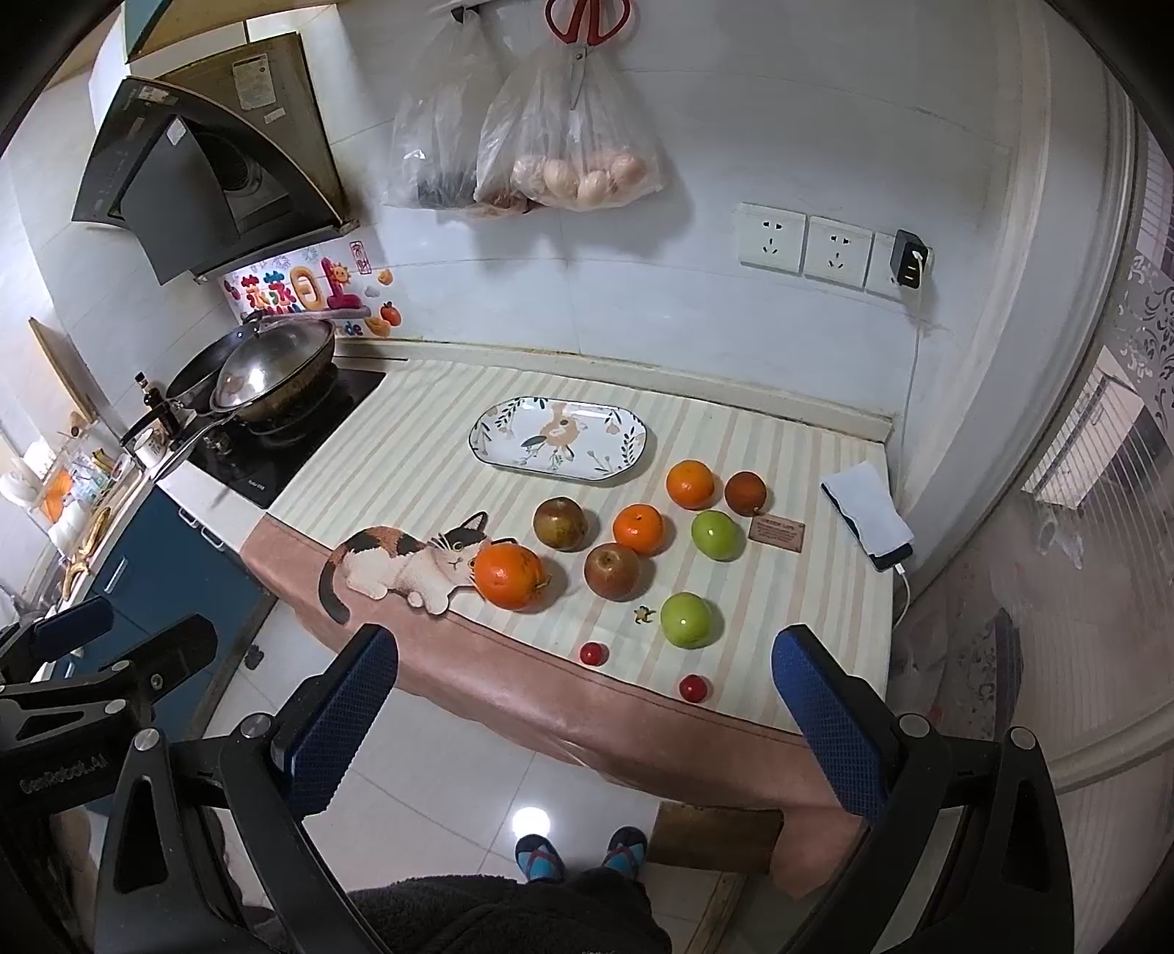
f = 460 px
1. Which one's further back, the big orange located at [511, 577] or the plate?
1: the plate 2: the big orange
1
2. the big orange located at [511, 577] how wide
1: 17.3 centimetres 2: 8.2 centimetres 3: 3.9 centimetres 4: 36.4 centimetres
2
3. Need depth of the small card located at [776, 531] from the camera.
1: 11.0 centimetres 2: 31.8 centimetres 3: 54.1 centimetres 4: 18.7 centimetres
3
